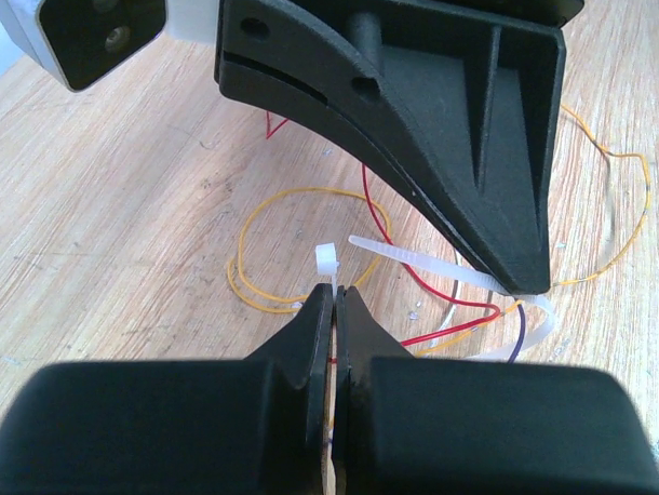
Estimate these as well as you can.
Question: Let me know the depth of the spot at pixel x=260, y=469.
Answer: The depth is 3.2 centimeters.

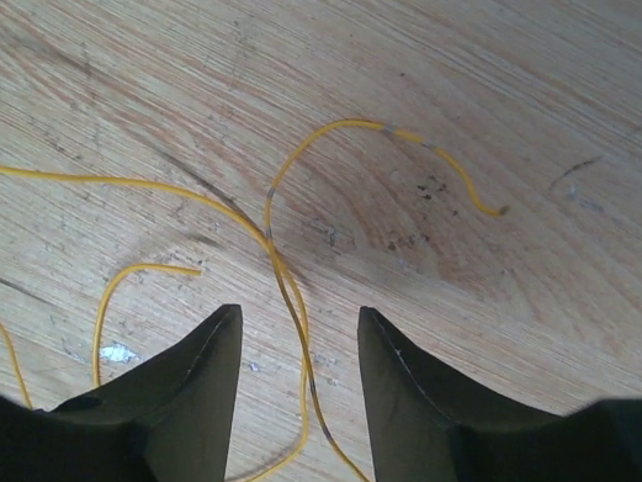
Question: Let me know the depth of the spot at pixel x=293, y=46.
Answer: The depth is 14.4 centimeters.

